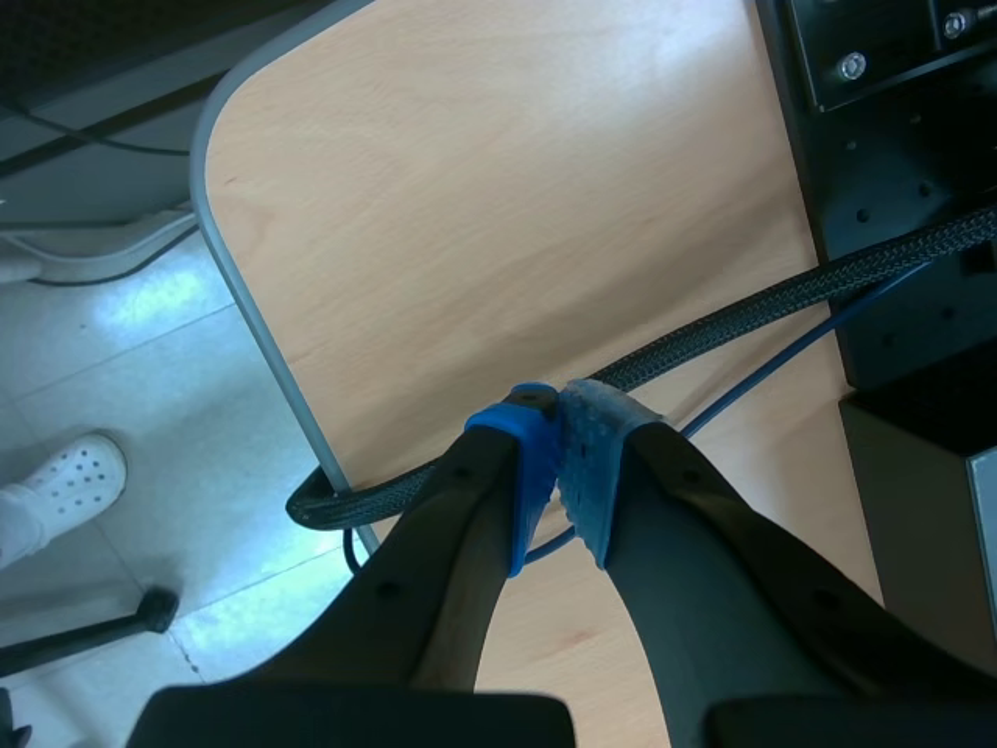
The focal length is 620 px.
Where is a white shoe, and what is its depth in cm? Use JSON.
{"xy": [81, 479], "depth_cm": 96.1}
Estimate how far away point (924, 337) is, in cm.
28.5
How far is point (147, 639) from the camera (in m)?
1.106
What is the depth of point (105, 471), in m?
0.980
